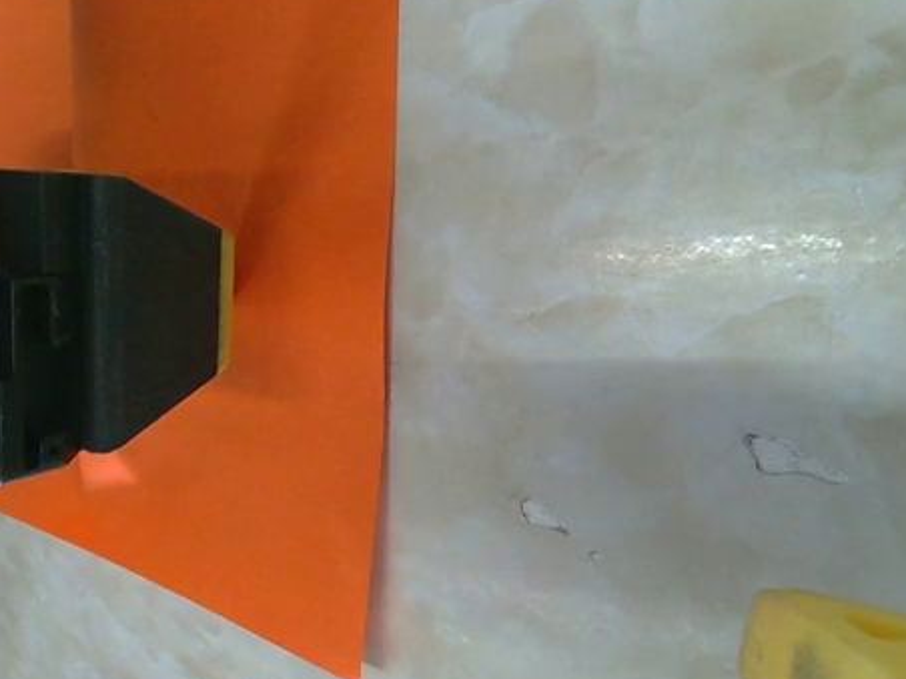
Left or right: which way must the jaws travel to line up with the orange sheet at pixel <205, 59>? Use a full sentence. Measured against the claw, the orange sheet at pixel <205, 59> lies left.
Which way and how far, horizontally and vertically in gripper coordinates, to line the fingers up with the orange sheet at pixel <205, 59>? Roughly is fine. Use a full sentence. The gripper should go 4 centimetres to the left and 5 centimetres up.
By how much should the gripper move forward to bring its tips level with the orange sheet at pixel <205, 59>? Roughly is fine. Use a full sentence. Along the gripper's pointing direction, the orange sheet at pixel <205, 59> lies ahead of the fingertips by 16 centimetres.
